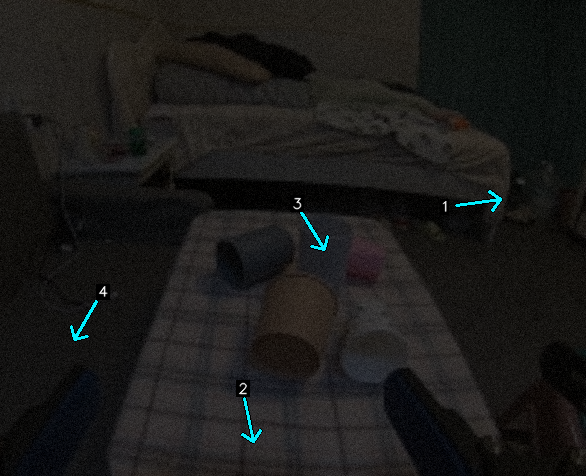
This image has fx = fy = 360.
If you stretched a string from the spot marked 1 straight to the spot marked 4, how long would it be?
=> It comes to 202.8 cm.
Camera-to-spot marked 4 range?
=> Around 60.8 cm.
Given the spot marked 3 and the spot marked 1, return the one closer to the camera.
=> The spot marked 3.
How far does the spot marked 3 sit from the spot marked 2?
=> 24.5 cm or so.
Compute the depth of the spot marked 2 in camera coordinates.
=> Close to 28.5 cm.
